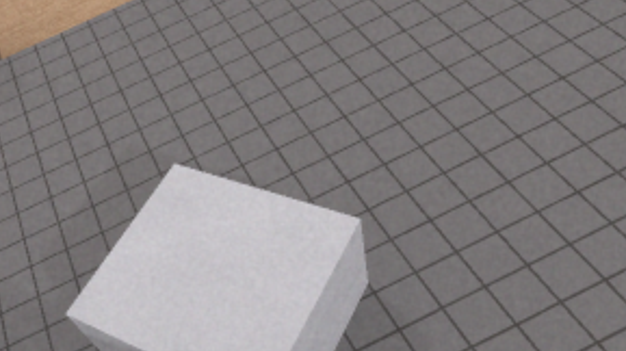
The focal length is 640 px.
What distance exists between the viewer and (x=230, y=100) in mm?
221

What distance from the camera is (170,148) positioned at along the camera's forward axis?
0.210 meters

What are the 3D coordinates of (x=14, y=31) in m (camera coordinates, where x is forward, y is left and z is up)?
(1.908, 0.915, 0.441)

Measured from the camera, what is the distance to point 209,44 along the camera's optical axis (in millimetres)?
243

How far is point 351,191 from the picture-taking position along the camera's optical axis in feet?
0.617

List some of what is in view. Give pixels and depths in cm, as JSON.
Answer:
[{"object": "block", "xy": [226, 291], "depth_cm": 13.8}]

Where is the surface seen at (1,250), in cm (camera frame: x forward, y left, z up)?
(19.1, 9.9, -2.3)

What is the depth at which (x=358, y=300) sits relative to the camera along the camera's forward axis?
16.4 centimetres

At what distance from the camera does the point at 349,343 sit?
15.7cm

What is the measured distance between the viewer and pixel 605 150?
0.610 feet

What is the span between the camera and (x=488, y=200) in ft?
0.591
